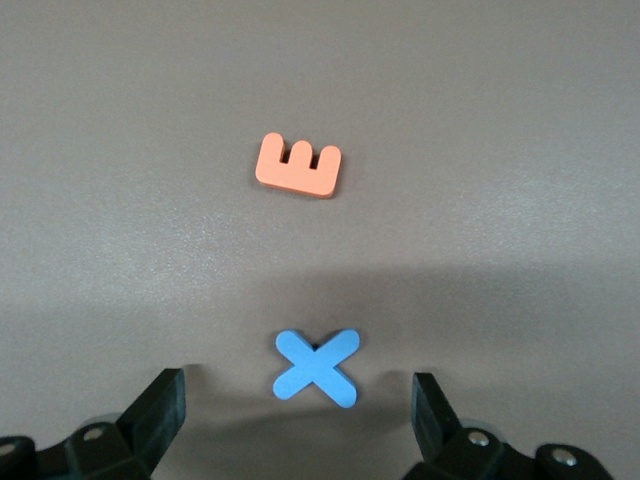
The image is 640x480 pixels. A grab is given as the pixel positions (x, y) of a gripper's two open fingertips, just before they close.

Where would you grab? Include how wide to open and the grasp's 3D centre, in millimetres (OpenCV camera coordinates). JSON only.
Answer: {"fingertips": [[286, 220], [309, 119]], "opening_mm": 43, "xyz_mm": [-10, -31, 158]}

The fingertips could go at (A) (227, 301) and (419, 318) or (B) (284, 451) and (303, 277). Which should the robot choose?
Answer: B

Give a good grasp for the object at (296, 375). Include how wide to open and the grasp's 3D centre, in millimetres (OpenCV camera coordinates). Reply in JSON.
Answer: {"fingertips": [[249, 353], [383, 367]], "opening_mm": 53, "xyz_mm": [-3, 46, 152]}

